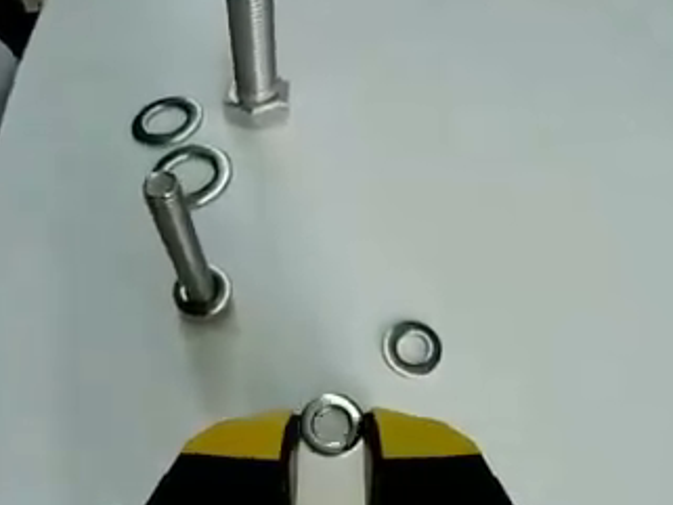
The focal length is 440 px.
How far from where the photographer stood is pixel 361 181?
0.607ft

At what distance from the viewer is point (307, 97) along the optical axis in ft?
0.705

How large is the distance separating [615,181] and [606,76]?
0.116m

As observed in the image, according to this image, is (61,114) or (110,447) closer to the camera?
(110,447)

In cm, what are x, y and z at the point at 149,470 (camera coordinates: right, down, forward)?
(-5.6, 6.9, 11.6)

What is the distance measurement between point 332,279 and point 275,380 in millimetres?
42

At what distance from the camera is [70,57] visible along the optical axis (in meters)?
0.238

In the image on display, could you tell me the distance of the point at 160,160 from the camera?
0.603 ft

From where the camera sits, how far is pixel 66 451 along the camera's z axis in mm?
115

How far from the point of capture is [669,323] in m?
0.153

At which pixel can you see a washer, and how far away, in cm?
(332, 424), 12.4 cm

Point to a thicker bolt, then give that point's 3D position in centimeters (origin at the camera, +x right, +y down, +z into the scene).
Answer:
(252,47), at (-3.5, -8.6, 17.0)

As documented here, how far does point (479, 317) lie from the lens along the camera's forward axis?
153mm

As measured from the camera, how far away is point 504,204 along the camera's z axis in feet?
0.600

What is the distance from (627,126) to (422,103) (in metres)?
0.138

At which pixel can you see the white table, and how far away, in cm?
(617, 195), 19.1 cm

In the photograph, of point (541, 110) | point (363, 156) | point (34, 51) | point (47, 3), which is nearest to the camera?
point (363, 156)

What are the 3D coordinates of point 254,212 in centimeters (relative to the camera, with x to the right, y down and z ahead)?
(-3.2, -1.6, 17.3)

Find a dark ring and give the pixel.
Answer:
(166,120)

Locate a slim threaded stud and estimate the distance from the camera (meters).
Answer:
(177, 239), 0.112 meters

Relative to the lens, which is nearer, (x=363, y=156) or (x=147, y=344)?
(x=147, y=344)

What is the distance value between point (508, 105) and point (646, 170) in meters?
0.091
